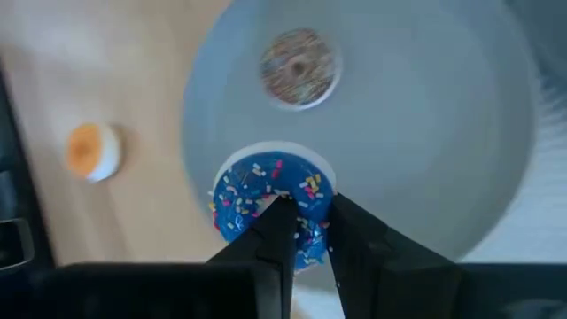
> Camera-to-point (x=424, y=212) range? Give it in centimeters. Reply in plain English.
It's roughly 15.5 cm from the lens.
> How far would I have to move to get from the blue sprinkled donut near (x=258, y=190) to the small sprinkled mini donut near (x=299, y=66) in a straight line? Give it in centimeters. Reply in plain English.
Somewhere around 9.9 cm.
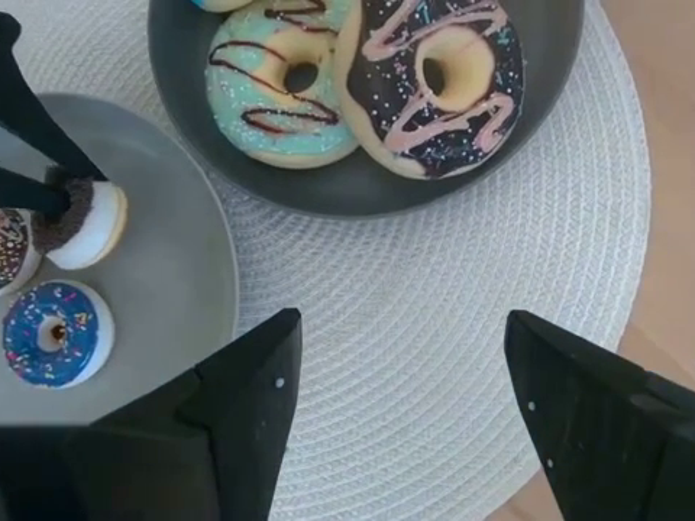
> Camera-to-round white woven mat near (x=484, y=319) range? Give it in centimeters. Reply in plain English.
It's roughly 20.5 cm from the lens.
> How far would I have to move to get from the round white woven mat near (x=484, y=319) to point (x=343, y=180) in a straight line? Give it in centimeters. Reply in plain English.
Somewhere around 8.9 cm.
